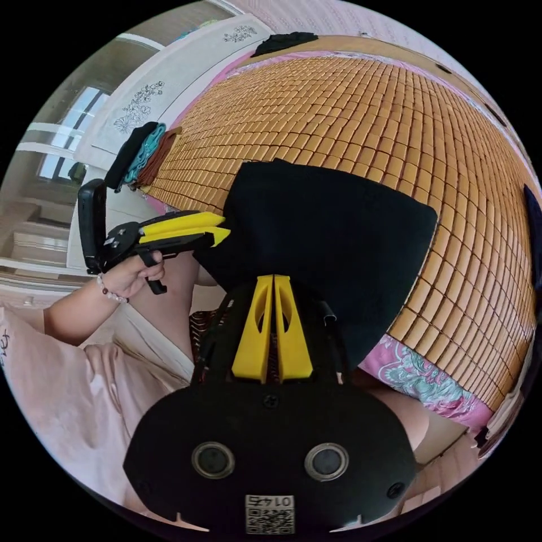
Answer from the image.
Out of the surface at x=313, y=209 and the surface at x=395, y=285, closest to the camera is the surface at x=395, y=285.
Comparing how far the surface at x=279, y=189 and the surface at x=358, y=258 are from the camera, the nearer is the surface at x=358, y=258.
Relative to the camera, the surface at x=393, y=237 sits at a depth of 14 centimeters.
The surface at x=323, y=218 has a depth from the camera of 18 centimeters.
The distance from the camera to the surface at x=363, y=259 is 16 centimeters.
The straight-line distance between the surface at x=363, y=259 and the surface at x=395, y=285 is 5 centimeters.
